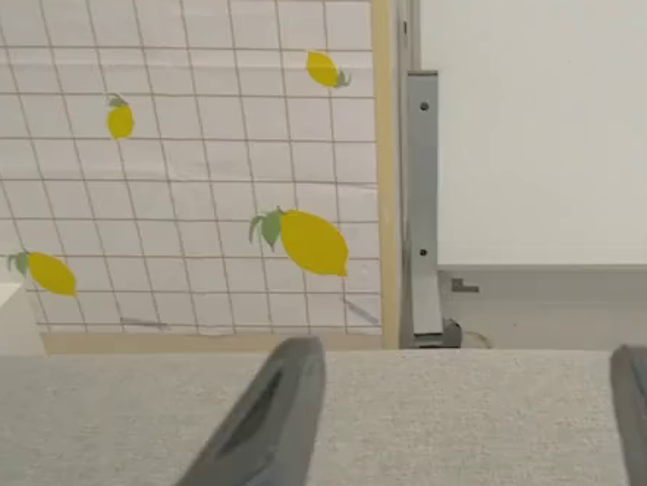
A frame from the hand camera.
Prompt: If you stretched a string from the spot at column 587, row 250 straight to the spot at column 499, row 325, how long would it be?
Response: 6.4 inches

Prompt: Range to the spot at column 587, row 250?
Response: 38.3 inches

Prompt: Estimate depth: the spot at column 380, row 206.
Response: 31.5 inches

Prompt: Let me know how far beyond the spot at column 552, row 433 the spot at column 129, row 312 sits along the viewing direction.
Response: 22.8 inches

Prompt: Distance of the spot at column 499, row 325 from the lens?
Response: 38.7 inches

Prompt: Is the spot at column 589, row 234 more distant from the camera than 20 inches?
Response: Yep

